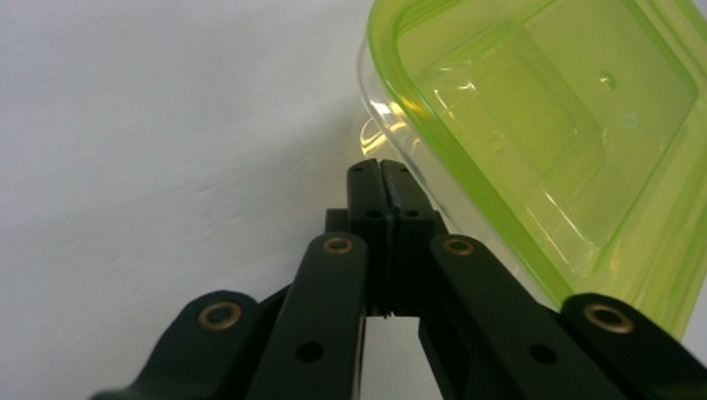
Let me know whether the container at 541,125 is farther from the camera than 75 mm.
Yes.
Let me know whether the spot at pixel 155,134 is farther from the camera than 60 mm.
Yes.
Let me know whether the spot at pixel 471,144 is farther from the camera than 60 mm.
Yes.
Let me know whether the spot at pixel 581,287 is farther from the camera than 80 mm.
Yes.
Let me know whether the spot at pixel 474,189 is farther from the camera than 320 mm.
No.
Let me know whether the spot at pixel 22,190 is farther from the camera than 150 mm.
No.
Taking the spot at pixel 371,169 as the reference, how far behind it is the spot at pixel 684,137 in depth in millimeters?
By about 106 mm.
The container at 541,125 from the spot at pixel 684,137, distance in millimeters?
About 112 mm.
